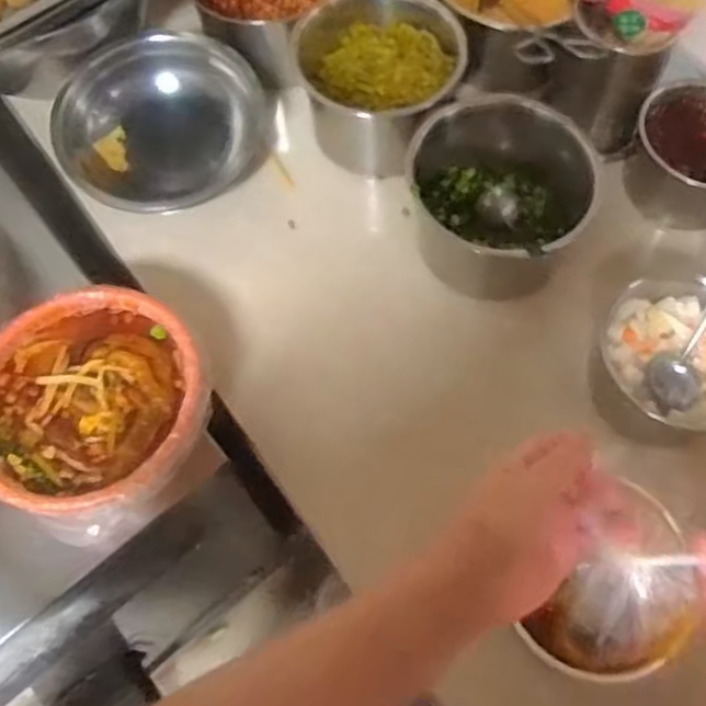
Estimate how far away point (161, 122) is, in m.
0.726
